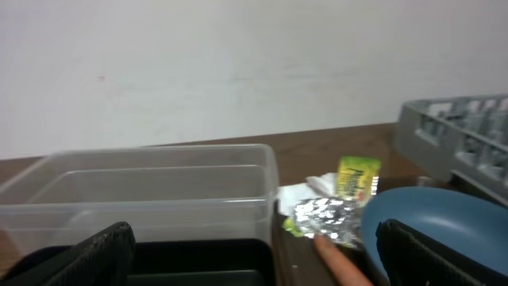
### Reading the photo as a north-up map, which of the yellow-green packet @ <359, 168> or the carrot would you reach first when walking in from its northern edge?
the yellow-green packet

### If the photo were read like a map with north at the top, which of the carrot or the yellow-green packet @ <359, 168> would be further north?
the yellow-green packet

### If the carrot must leave the photo by the nearest side, which way does it travel, left or right?
right

